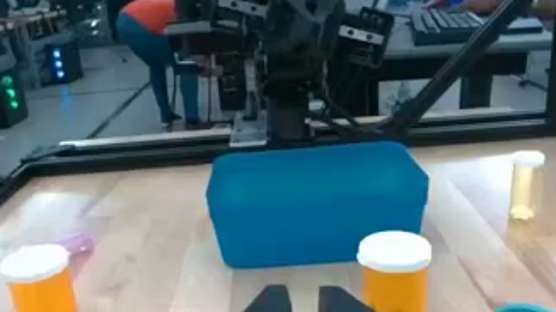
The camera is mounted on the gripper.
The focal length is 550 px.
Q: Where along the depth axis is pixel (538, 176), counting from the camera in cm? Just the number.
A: 49.9
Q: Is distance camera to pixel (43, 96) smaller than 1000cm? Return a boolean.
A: true
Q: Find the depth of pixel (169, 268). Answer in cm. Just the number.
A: 47.5
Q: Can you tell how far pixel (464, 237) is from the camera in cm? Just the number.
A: 49.3
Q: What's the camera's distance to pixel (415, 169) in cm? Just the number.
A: 47.9
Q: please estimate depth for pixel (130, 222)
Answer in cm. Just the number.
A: 57.7
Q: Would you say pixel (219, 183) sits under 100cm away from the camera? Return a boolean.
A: true
